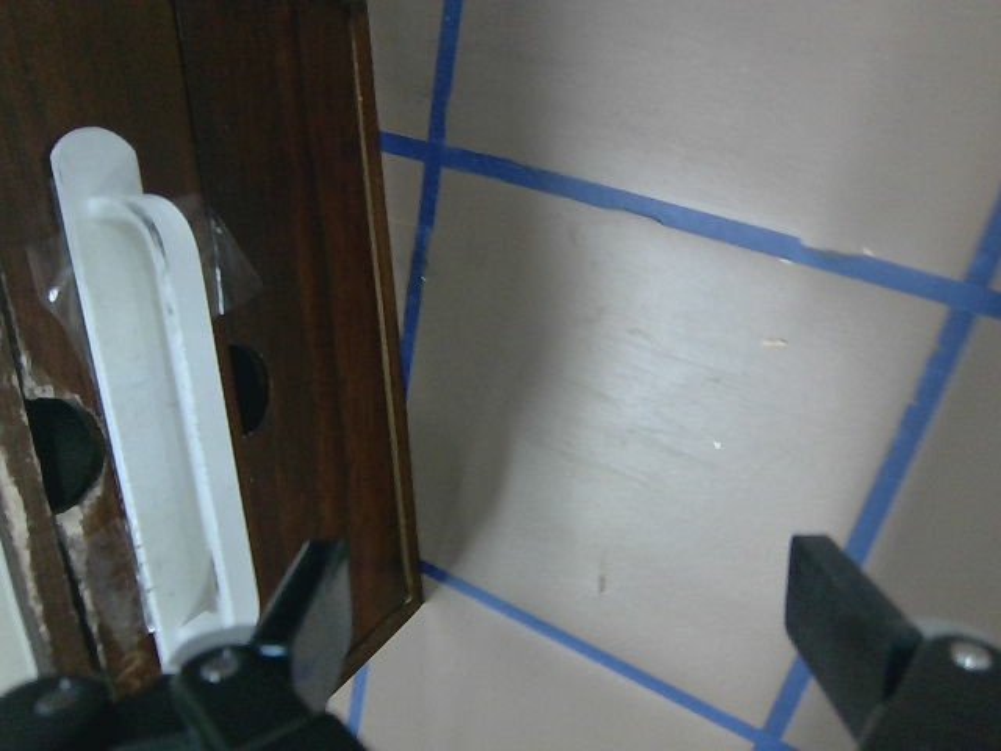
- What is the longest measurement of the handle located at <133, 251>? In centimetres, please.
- around 18.3 centimetres
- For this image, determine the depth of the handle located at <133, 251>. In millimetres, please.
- around 241 millimetres
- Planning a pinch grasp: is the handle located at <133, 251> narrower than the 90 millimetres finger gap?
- yes
